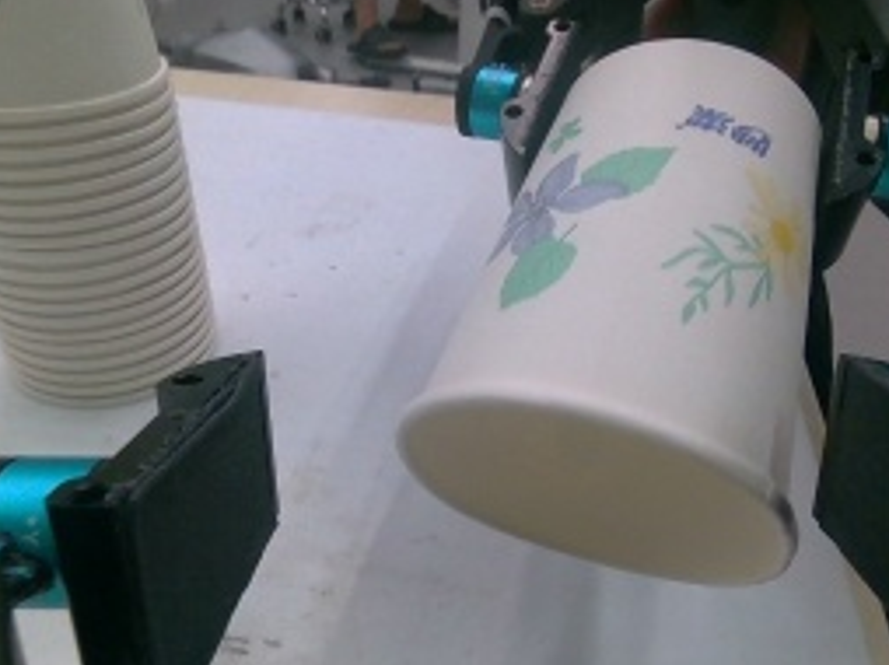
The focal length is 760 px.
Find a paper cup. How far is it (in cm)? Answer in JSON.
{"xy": [596, 432], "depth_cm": 9.6}
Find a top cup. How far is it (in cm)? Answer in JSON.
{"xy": [12, 40], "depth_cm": 19.2}
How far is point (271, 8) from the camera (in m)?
2.887
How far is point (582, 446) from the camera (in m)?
0.099
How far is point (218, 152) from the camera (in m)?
0.444
